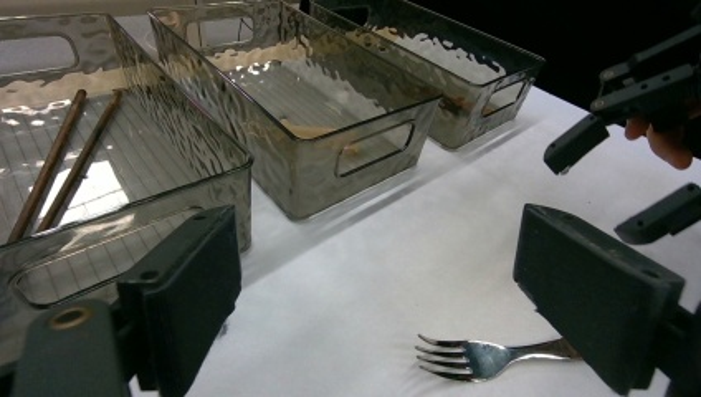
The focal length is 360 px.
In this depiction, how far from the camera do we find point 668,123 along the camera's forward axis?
8.89 inches

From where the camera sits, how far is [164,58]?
0.359 meters

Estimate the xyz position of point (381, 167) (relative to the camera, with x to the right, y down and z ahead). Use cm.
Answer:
(2.6, -2.7, 30.9)

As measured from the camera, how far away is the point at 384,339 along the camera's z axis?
21.8 centimetres

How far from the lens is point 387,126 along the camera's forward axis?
27.4 cm

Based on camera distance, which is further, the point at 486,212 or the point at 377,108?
the point at 377,108

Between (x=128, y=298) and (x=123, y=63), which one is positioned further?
(x=123, y=63)

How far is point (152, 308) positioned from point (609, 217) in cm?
39.7

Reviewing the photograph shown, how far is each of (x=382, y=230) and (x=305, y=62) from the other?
25.8 cm

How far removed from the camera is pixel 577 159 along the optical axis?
9.62 inches

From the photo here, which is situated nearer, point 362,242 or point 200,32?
point 362,242

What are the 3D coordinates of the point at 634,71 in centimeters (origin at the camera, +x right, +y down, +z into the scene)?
(17.6, -7.9, 22.1)

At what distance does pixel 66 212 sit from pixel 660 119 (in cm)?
39.8

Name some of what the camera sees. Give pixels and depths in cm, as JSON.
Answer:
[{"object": "fork", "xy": [486, 361], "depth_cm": 21.4}]

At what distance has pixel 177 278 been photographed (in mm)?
68

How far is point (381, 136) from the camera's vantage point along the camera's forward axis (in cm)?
37.7

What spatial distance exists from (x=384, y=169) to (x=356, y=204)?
0.133 feet

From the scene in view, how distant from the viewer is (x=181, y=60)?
32.8 cm
